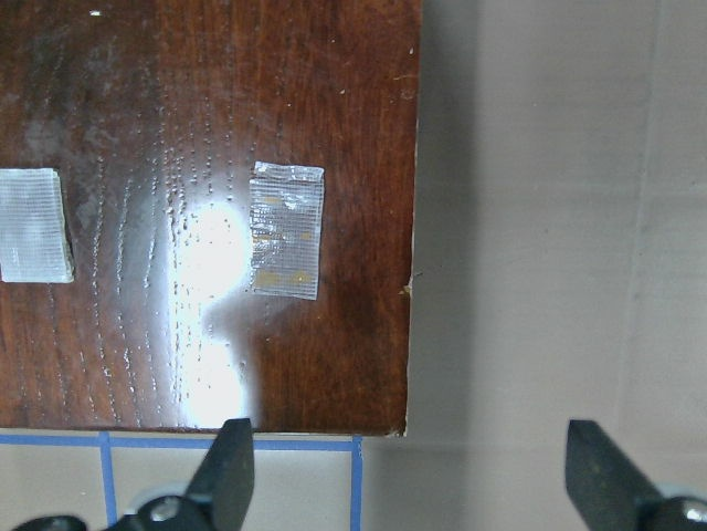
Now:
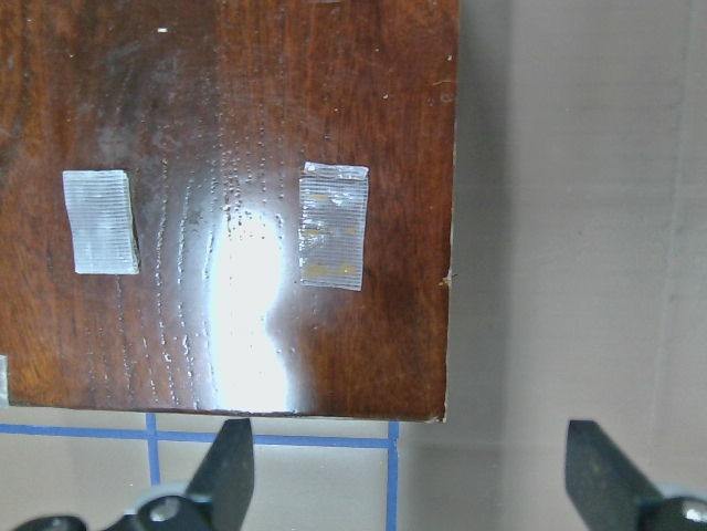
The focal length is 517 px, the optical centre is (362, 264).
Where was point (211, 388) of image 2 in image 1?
[156, 405]
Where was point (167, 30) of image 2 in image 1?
[101, 13]
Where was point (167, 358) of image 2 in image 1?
[107, 373]
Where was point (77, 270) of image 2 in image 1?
[4, 278]
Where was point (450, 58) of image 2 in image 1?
[411, 51]
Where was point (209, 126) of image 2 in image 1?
[149, 121]
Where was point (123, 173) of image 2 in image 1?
[53, 171]
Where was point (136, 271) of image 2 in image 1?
[70, 279]
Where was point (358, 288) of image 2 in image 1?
[313, 297]
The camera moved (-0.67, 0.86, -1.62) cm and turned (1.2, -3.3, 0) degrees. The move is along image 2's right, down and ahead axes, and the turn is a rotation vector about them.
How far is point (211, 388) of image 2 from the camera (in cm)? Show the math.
In image 1: (156, 405)
Lens distortion: small
With the camera's turn undone = (156, 405) rotated by (-1.2, 3.3, 0) degrees = (189, 414)
Shift in y = 414 − 388 = 26 px
Pixels from centre = 414 − 264 = 150 px
Depth = (focal length × move down − pixels from centre × move ahead) / shift = (517 × 0.86 − 150 × (-1.62)) / 26 = (444.62 − (-243)) / 26 = 687.62 / 26 = 26.4 cm
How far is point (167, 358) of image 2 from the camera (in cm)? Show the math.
In image 1: (107, 373)
Lens distortion: small
With the camera's turn undone = (107, 373) rotated by (-1.2, 3.3, 0) degrees = (142, 381)
Shift in x = 142 − 167 = -25 px
Pixels from centre = 142 − 362 = -220 px
Depth = (focal length × move right − pixels from centre × move ahead) / shift = (517 × (-0.67) − (-220) × (-1.62)) / (-25) = (-346.39 − 356.4) / (-25) = -702.79 / (-25) = 28.1 cm
